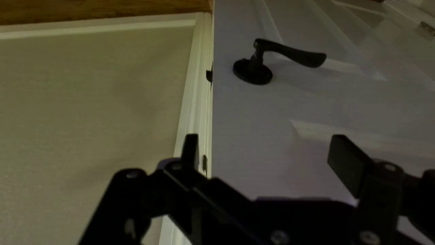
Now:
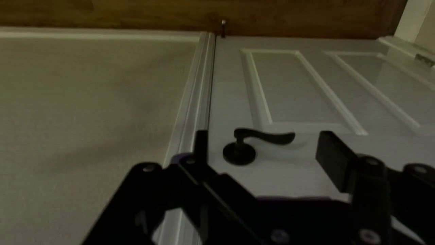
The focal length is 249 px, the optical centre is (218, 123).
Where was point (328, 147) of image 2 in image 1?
on the gripper
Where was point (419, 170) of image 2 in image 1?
on the gripper
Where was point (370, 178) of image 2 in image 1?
on the gripper
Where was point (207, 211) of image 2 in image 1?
on the gripper
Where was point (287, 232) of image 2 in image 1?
on the gripper
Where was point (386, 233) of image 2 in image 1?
on the gripper
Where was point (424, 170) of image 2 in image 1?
on the gripper
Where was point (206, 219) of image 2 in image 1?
on the gripper
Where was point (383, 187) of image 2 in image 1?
on the gripper
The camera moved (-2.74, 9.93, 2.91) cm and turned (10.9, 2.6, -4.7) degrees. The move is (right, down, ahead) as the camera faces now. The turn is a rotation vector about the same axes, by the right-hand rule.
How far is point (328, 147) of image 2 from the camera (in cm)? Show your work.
Match in image 1: it moves with the camera, so can't triangulate
Depth ≈ 15.2 cm
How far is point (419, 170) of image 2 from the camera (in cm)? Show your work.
Match in image 1: it moves with the camera, so can't triangulate
Depth ≈ 11.3 cm
